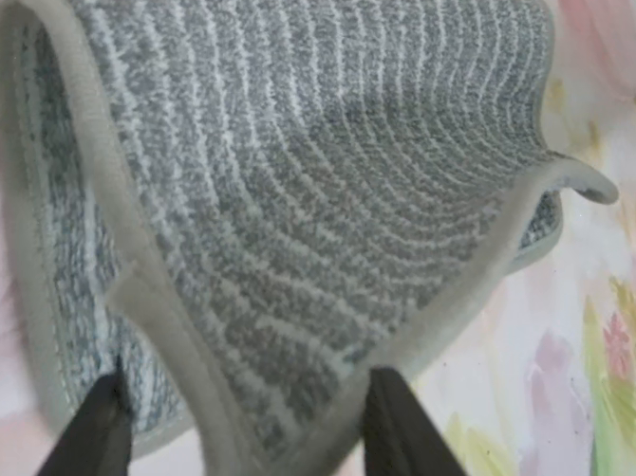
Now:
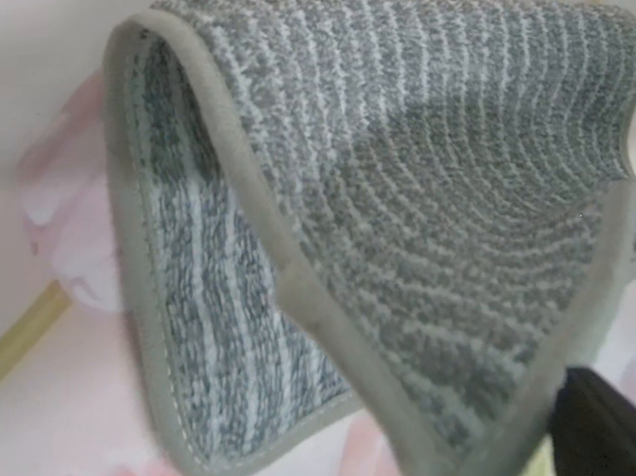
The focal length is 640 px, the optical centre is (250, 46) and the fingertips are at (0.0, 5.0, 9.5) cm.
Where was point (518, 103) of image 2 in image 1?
[435, 82]
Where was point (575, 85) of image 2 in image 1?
[489, 64]
